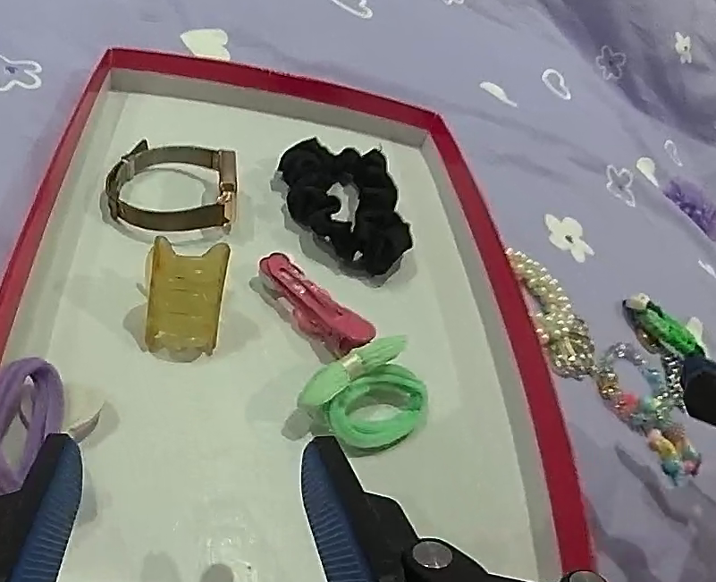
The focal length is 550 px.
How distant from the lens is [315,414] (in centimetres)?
20.0

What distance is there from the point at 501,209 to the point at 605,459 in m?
0.17

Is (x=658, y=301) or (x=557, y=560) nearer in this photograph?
(x=557, y=560)

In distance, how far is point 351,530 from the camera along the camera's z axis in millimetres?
88

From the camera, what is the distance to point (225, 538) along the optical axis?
157 millimetres

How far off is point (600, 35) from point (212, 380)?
0.62 metres

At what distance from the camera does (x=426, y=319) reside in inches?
10.08

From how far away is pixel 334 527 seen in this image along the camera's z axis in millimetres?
94

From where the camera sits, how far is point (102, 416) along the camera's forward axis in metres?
0.16

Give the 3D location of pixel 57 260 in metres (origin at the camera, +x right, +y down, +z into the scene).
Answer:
(-0.118, -0.013, 0.196)

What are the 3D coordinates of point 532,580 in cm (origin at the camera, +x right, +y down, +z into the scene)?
(7.5, 10.7, 18.6)

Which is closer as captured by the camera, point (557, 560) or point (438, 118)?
point (557, 560)

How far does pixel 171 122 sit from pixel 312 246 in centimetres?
10.8

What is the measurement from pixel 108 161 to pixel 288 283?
0.11 m

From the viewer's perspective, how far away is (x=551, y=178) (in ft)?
1.33

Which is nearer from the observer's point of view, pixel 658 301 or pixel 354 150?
pixel 354 150

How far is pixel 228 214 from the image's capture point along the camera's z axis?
23.4 centimetres
